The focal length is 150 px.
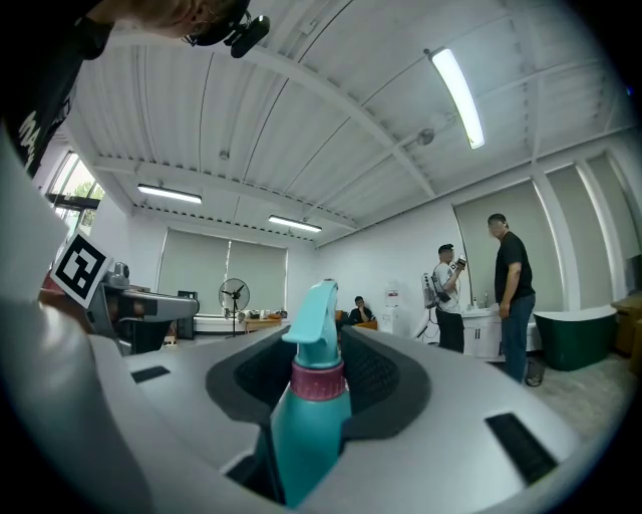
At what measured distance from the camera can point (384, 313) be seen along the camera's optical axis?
2449mm

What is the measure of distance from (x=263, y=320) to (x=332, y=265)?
229.6 cm

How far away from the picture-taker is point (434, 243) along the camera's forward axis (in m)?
2.213

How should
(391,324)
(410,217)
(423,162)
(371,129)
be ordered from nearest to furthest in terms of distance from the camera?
(371,129) < (423,162) < (391,324) < (410,217)

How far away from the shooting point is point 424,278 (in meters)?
1.680

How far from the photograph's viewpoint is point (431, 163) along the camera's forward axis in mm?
1669

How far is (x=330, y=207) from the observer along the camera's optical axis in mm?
2954

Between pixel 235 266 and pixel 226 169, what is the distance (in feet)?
8.388

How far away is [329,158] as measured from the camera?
69.62 inches

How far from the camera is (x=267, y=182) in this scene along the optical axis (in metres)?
2.180

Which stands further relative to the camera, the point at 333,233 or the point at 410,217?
the point at 333,233

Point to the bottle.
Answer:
(310, 401)

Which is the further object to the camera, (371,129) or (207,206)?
(207,206)

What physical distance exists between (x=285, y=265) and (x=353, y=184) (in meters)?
3.059

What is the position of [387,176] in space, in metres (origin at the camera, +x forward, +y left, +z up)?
(2.035, -0.977, 1.171)

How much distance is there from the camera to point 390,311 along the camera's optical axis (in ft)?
7.701

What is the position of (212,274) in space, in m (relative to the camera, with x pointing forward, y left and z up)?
(3.240, 2.721, -0.507)

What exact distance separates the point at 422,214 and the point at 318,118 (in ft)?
7.558
